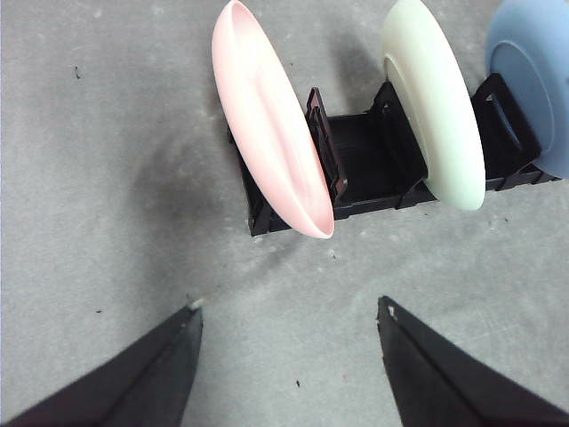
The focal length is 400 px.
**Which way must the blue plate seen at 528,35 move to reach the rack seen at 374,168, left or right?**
left

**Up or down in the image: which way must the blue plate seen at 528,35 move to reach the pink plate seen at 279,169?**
down

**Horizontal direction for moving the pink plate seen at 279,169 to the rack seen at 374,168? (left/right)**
right

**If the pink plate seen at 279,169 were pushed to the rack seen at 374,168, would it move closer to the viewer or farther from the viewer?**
farther

